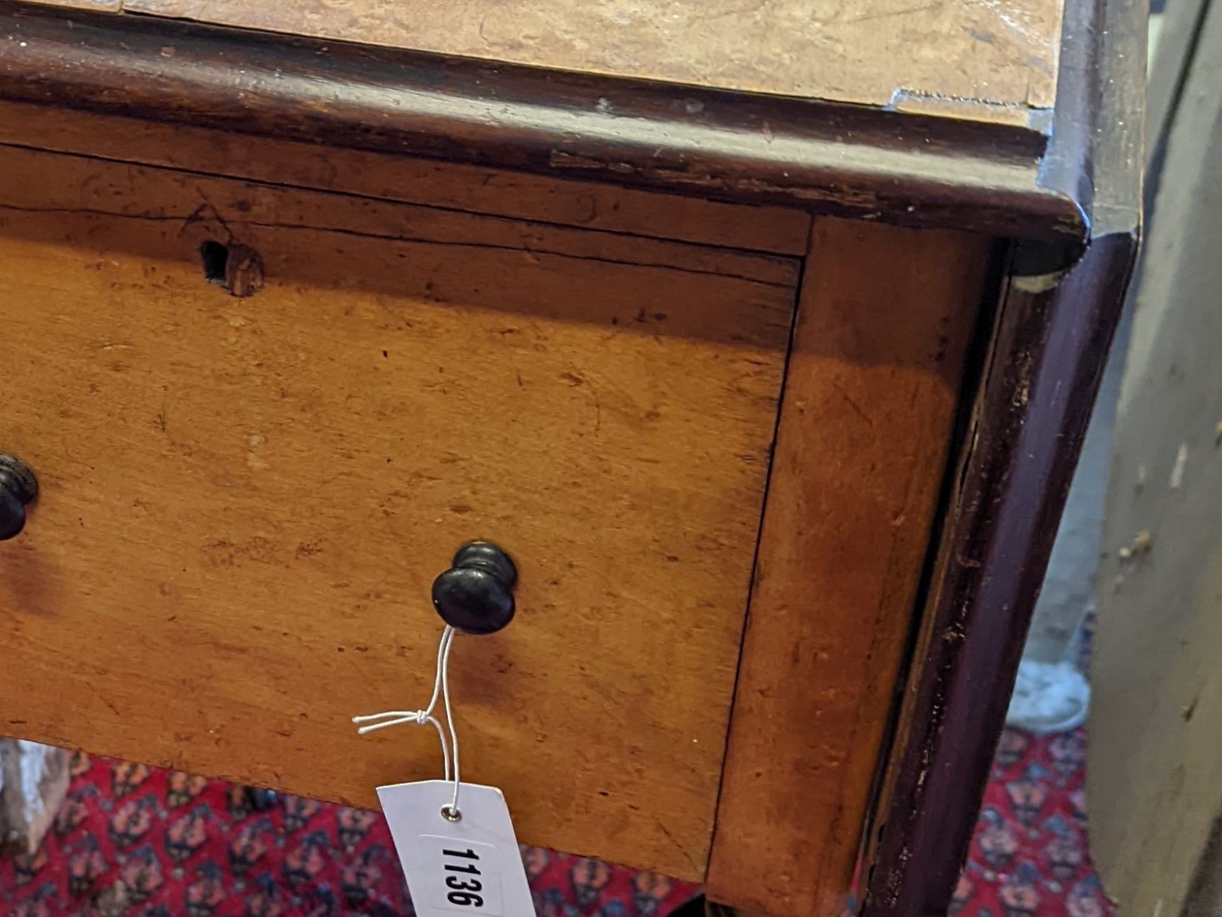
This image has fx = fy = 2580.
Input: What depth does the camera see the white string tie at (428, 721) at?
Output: Roughly 78.1 cm from the viewpoint.
